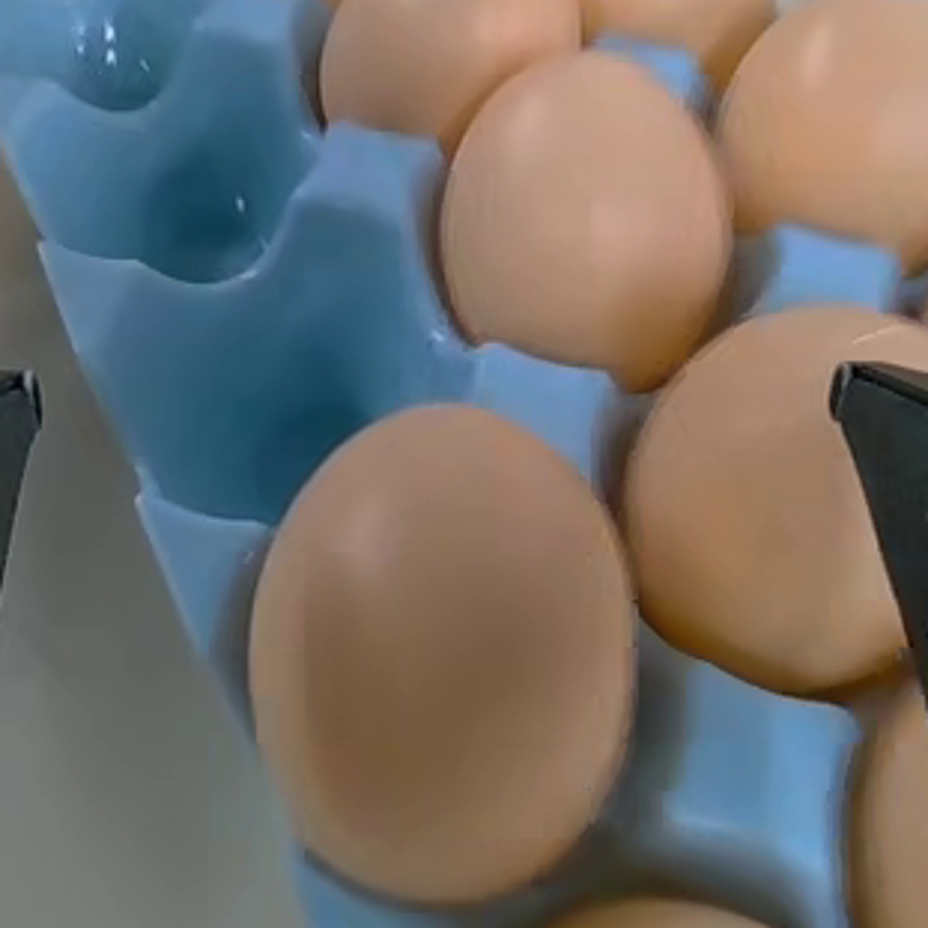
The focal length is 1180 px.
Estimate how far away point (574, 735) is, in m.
0.12
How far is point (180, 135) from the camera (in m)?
0.20
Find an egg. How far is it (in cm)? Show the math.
Pixel: (443, 654)
Endpoints: (441, 407), (441, 902)
Size in pixels = 902 - 407 = 495 px
True size: about 5.1 cm
Distance from the camera = focal length * true size / size in pixels = 1180 * 5.1 / 495 = 12.2 cm
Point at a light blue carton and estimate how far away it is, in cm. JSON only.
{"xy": [252, 326], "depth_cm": 17.2}
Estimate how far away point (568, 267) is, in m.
0.16
